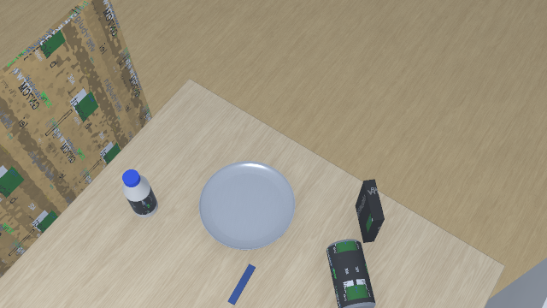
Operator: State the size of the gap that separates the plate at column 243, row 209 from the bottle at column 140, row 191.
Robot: About 0.084 metres
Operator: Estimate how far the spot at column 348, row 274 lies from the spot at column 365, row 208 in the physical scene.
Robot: About 0.125 metres
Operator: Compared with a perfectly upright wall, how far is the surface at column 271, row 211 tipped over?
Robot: About 90 degrees
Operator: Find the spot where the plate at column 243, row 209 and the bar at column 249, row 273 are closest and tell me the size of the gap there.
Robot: About 0.025 metres
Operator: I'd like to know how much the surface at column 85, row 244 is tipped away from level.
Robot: About 0 degrees
